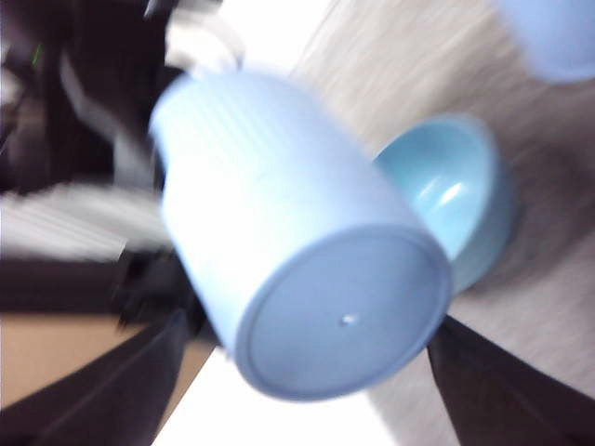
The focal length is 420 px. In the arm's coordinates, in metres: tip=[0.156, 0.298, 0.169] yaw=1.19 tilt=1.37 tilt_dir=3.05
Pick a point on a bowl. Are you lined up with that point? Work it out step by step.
Bowl: pixel (444, 164)
Going straight down, the gripper lands at: (308, 322)
Offset right in the picture ≈ 0.010 m
Offset up in the picture ≈ 0.170 m
Picture right, in the arm's axes = (cos(yaw), sin(yaw)) = (cos(1.19), sin(1.19)) = (0.372, 0.928)
Picture up, in the arm's axes = (-sin(yaw), cos(yaw)) = (-0.928, 0.372)
Move = offset right × picture right + offset up × picture up = 0.010 × (0.372, 0.928) + 0.170 × (-0.928, 0.372) = (-0.154, 0.073) m
Target = tip + move = (0.156, 0.298) + (-0.154, 0.073) = (0.002, 0.371) m
Length of the move = √((-0.154)² + 0.073²) = 0.170 m
Lined up (within 0.02 m)? 0.170 ≥ 0.02, so no
